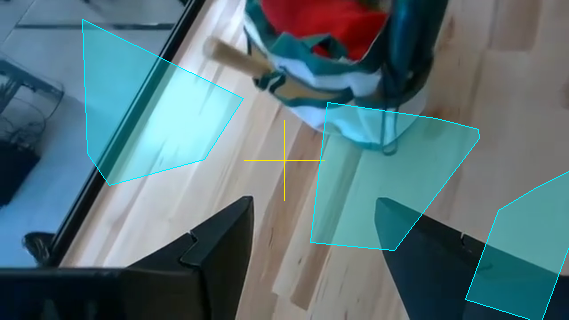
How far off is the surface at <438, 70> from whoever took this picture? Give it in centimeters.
33.1
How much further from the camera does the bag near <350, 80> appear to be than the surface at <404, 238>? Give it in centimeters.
13.4
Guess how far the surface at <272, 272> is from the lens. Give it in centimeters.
31.8
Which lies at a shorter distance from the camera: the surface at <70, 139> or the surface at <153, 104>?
surface at <153, 104>
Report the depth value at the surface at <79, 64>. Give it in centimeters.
276.4
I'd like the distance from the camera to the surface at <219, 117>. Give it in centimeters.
44.2
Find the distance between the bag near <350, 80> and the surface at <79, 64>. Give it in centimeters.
339.0
